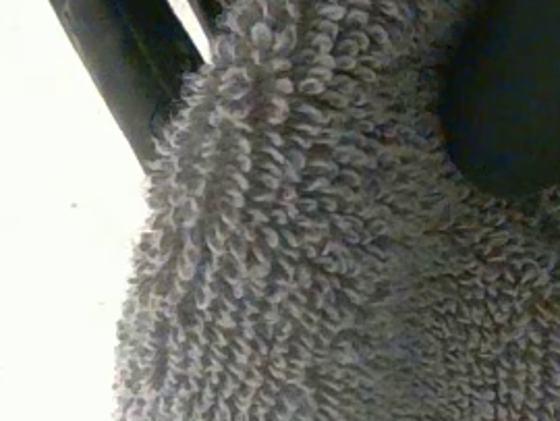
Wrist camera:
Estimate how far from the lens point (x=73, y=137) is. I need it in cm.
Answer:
59.0 centimetres
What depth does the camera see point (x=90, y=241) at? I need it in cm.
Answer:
60.3 centimetres
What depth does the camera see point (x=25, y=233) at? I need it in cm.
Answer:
58.9 centimetres
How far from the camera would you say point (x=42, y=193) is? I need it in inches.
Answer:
23.2 inches
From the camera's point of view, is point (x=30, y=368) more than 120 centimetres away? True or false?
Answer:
false
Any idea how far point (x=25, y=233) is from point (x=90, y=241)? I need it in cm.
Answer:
4.2 centimetres
